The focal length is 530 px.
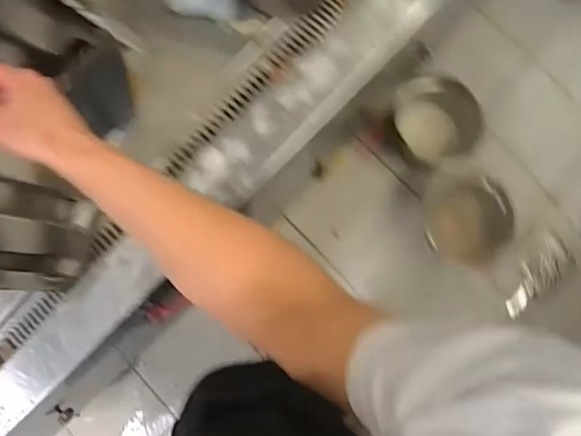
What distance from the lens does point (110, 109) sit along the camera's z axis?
0.668m

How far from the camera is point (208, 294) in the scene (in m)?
0.386

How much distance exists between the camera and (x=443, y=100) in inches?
49.60

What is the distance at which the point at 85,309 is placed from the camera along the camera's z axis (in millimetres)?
629

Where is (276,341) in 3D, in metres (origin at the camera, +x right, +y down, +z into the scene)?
(-0.009, 0.088, 0.376)

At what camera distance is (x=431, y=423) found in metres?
0.218

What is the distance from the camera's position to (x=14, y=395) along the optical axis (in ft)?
2.105

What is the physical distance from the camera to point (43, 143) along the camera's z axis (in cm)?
38.3

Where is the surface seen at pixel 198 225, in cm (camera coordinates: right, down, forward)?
(-6.6, 0.5, 37.6)

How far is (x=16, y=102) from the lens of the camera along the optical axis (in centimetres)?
38.4

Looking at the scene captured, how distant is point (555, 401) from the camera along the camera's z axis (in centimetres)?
18.4

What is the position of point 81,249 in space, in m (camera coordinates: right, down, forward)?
(-0.298, 0.043, 0.711)
